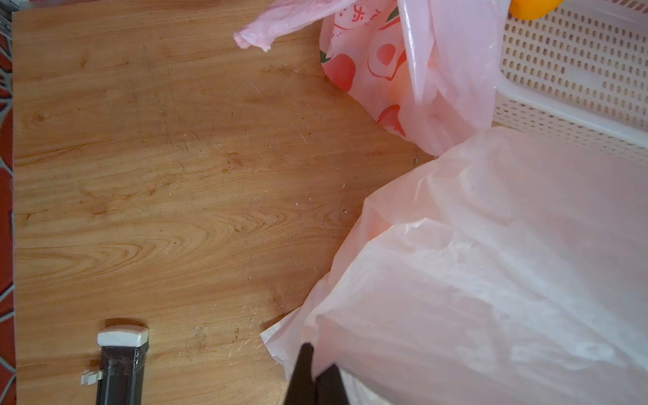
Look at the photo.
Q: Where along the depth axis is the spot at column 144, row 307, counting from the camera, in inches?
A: 12.3 inches
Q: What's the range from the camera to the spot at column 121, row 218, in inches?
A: 12.8 inches
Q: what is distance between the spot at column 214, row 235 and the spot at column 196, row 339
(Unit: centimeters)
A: 11.8 centimeters
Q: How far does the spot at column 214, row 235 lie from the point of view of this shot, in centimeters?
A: 32.5 centimeters
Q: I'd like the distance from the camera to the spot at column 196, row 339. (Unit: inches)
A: 12.2 inches
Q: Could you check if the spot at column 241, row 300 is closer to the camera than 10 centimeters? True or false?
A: False
